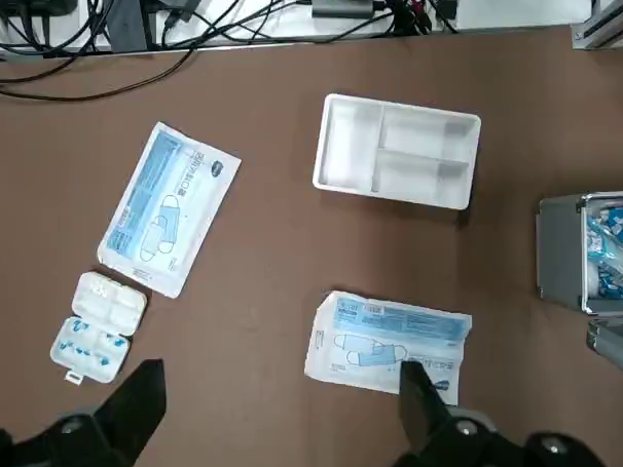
Input: Please tell me the depth of pixel (105, 277) as seen from the camera.
Output: 62.7 cm
Input: how far is it pixel (105, 277) to pixel (66, 226)
Output: 10.8 cm
Input: how far away is pixel (508, 394) from the camera in this shot
Output: 62.9 cm
Input: Is pixel (401, 29) more than 40 cm from where the picture was taken?
Output: yes
Input: If I drew a straight line from pixel (508, 394) to pixel (27, 450), how long would it be?
Output: 68.8 cm
